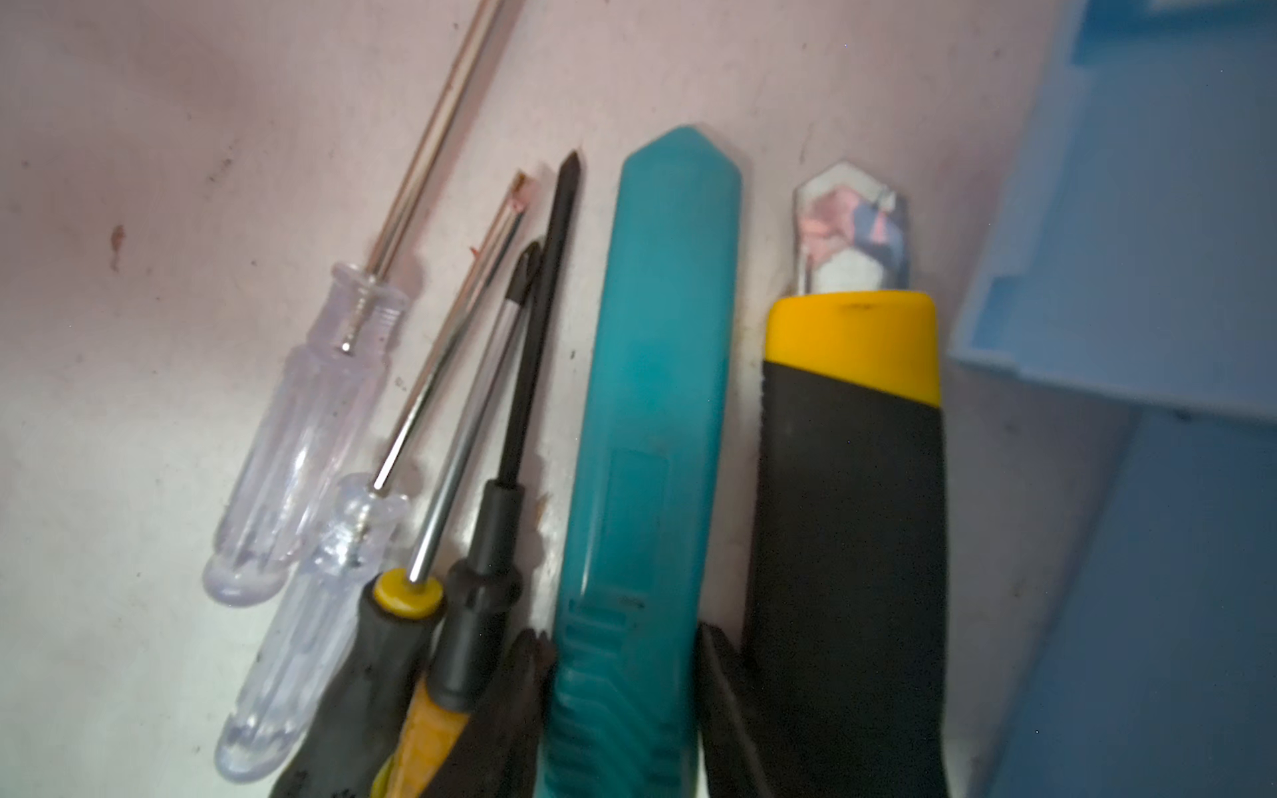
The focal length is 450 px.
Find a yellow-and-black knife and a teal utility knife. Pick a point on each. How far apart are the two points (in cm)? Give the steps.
Yellow-and-black knife: pixel (851, 484), depth ≈ 7.9 cm
Teal utility knife: pixel (656, 346), depth ≈ 8.3 cm
Offset in the image plane ≈ 4.1 cm
Depth offset = 8.3 - 7.9 = 0.4 cm
Distance = sqrt(offset in the image plane^2 + depth offset^2) = sqrt(4.1^2 + 0.4^2) = 4.1 cm
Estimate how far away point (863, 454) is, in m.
0.079
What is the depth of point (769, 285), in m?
0.091
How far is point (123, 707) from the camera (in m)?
0.124
